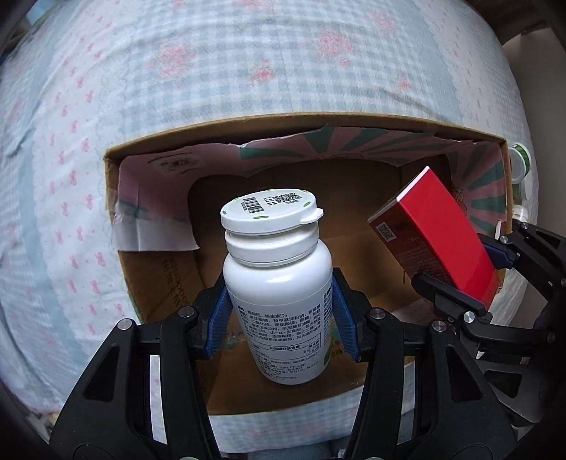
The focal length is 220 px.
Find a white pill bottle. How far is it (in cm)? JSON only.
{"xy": [278, 265], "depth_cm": 7.6}
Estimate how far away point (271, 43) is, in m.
0.16
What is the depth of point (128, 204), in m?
0.08
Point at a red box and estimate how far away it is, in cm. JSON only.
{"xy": [423, 227], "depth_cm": 9.3}
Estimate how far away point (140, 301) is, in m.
0.08
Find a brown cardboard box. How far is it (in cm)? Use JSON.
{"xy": [348, 189], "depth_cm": 18.6}
